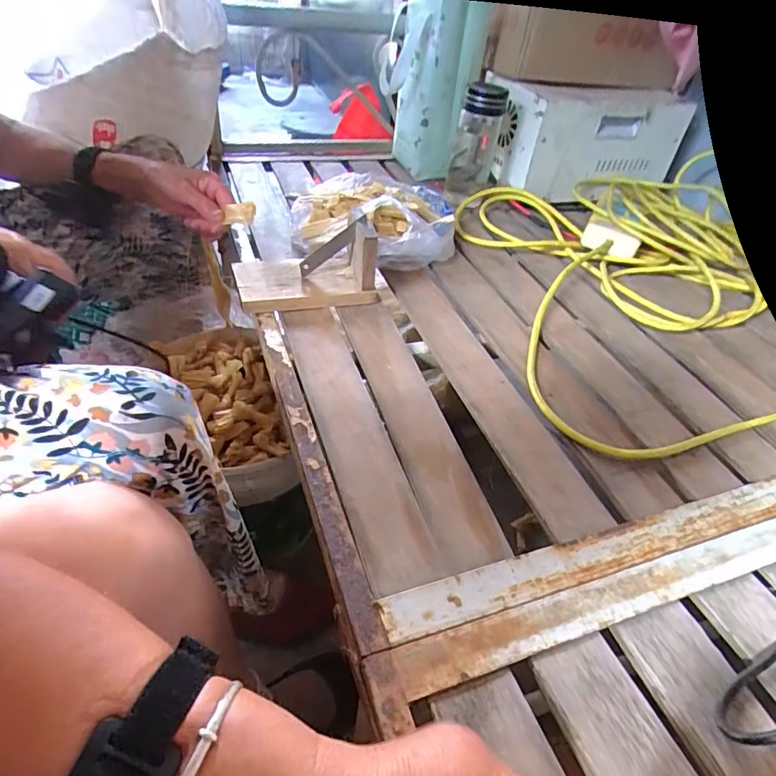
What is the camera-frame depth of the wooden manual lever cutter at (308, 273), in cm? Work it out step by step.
Opposite edges: (241, 305), (376, 256)
Physical size across the view ≈ 17.1 cm
Size in the image = √((376 - 241)² + (305 - 256)²) = 144 px
Focal length ≈ 510 px
Depth = focal length × physical size / size in the image = 510 × 17.1 / 144 = 60.6 cm
